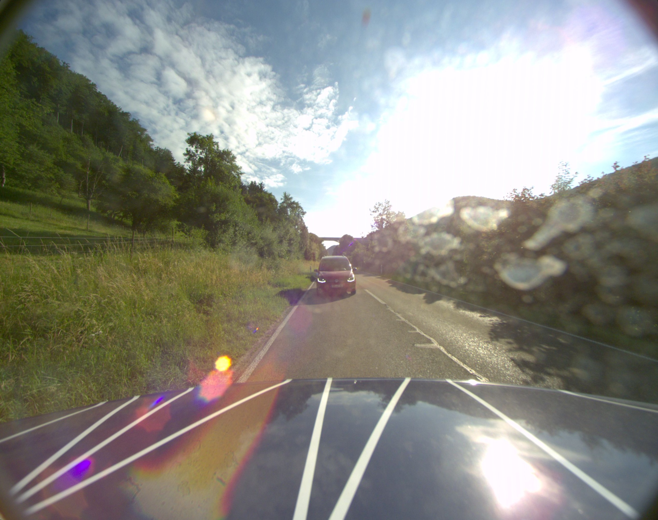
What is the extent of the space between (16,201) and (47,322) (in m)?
34.0

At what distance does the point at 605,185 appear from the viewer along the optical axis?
7350 mm

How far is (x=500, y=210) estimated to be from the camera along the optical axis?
8533mm

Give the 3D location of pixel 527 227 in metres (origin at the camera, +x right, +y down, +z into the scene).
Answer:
(6.81, -1.22, 7.97)

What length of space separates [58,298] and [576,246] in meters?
14.1

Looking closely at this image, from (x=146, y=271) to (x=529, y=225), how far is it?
39.6ft

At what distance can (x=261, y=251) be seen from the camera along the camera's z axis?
66.2ft

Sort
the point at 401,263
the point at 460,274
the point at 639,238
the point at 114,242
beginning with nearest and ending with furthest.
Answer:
the point at 639,238 → the point at 114,242 → the point at 460,274 → the point at 401,263

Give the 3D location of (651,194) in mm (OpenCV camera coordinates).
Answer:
(7847, -1651, 5641)

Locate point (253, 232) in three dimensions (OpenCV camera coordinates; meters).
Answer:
(-5.81, -2.29, 17.39)

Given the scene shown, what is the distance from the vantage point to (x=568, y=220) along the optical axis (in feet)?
27.0

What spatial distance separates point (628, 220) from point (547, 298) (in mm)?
4298

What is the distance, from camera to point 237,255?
1498 cm

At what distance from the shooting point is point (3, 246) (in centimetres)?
846

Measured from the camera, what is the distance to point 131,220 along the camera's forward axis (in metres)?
33.2

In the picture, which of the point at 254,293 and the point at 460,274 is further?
the point at 460,274

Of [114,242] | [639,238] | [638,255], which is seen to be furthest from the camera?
[114,242]

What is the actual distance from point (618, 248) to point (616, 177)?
8.45ft

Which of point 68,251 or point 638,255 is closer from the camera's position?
point 638,255

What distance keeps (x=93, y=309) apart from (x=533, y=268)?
11.5m

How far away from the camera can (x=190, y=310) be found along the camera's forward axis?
5745 mm

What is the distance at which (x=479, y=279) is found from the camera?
46.7 ft
